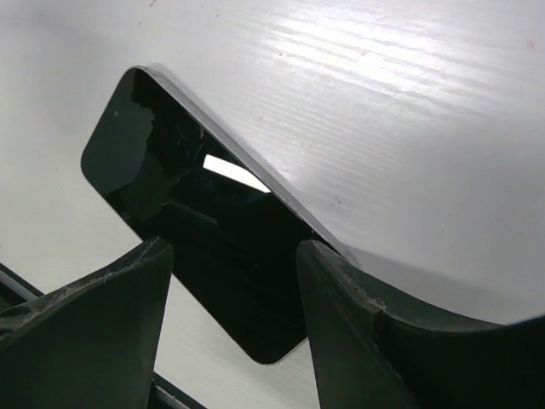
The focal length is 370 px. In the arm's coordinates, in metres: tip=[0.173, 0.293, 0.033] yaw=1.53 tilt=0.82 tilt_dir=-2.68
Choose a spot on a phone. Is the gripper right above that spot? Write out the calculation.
Phone: at (167, 168)
Where the gripper would land: (255, 236)
Gap right in the image ~ -0.047 m
Gap up in the image ~ 0.029 m
Image right, in the arm's axes = (cos(yaw), sin(yaw)) = (cos(1.53), sin(1.53)) = (0.041, 0.999)
Image up, in the arm's axes = (-sin(yaw), cos(yaw)) = (-0.999, 0.041)
Move = gap right * image right + gap up * image up = -0.047 * (0.041, 0.999) + 0.029 * (-0.999, 0.041) = (-0.031, -0.046) m
Target = tip + move = (0.173, 0.293) + (-0.031, -0.046) = (0.142, 0.247) m
Length of the move = sqrt((-0.031)**2 + (-0.046)**2) = 0.055 m
Lined up (within 0.02 m)? 0.055 >= 0.02, so no
